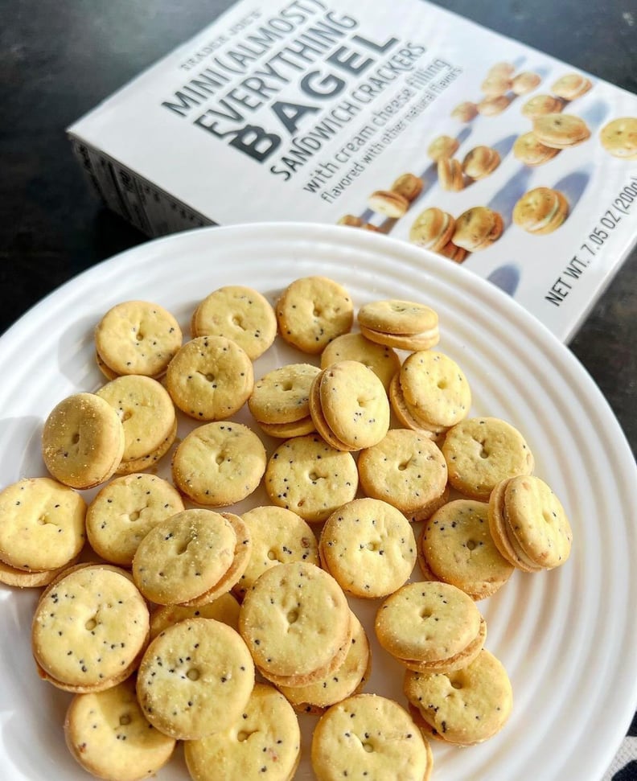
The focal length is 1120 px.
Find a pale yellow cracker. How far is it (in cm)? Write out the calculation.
Location: (89, 629)
Edges: (62, 687), (117, 569)
Apparent size = √((117 - 62)² + (687 - 569)²) = 130 px
Physical size ≈ 2.9 cm
Distance = focal length × physical size / apparent size = 1120 × 2.9 / 130 = 25.0 cm
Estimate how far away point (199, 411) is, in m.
0.289
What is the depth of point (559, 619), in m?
0.269
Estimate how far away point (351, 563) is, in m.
0.264
